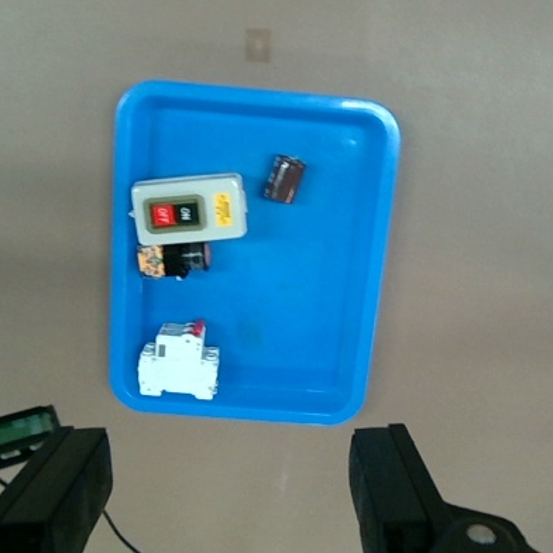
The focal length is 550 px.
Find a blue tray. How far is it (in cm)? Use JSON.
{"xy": [287, 295], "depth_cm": 57.1}
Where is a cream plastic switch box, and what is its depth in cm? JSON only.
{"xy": [199, 208], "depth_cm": 49.5}
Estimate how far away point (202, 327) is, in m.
0.562
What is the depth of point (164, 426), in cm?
60.6
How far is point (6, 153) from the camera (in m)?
0.534
